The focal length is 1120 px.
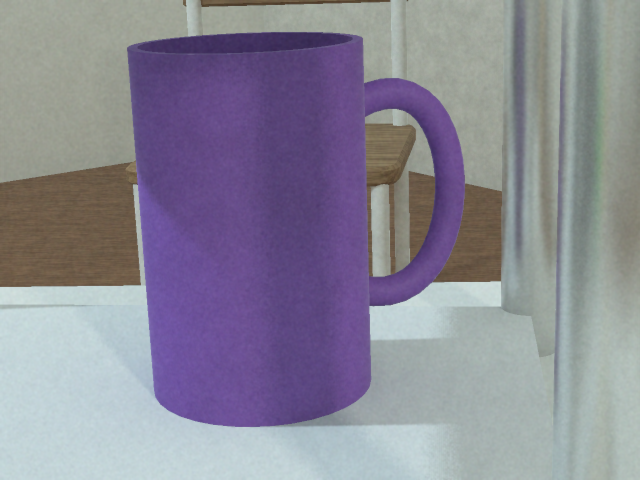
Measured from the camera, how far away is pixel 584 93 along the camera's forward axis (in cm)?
17.8

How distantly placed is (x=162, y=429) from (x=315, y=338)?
54mm

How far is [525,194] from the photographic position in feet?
1.355

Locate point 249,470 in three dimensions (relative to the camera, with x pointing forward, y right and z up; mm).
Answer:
(309, -19, -64)

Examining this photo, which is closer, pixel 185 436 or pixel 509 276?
pixel 185 436

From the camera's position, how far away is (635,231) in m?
0.180

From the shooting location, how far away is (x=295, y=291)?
0.328m

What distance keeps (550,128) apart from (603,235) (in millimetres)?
232

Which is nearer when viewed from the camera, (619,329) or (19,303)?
(619,329)

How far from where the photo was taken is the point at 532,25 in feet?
1.301

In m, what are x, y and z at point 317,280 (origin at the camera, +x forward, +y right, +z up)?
(0.331, -0.001, -0.012)

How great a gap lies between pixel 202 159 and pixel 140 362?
10.4 cm

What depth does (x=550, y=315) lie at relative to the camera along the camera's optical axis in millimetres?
427

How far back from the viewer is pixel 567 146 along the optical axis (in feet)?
0.604

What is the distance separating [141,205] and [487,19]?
10.671ft

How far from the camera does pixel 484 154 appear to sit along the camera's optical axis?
3.592 meters

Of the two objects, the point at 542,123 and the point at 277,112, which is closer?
the point at 277,112
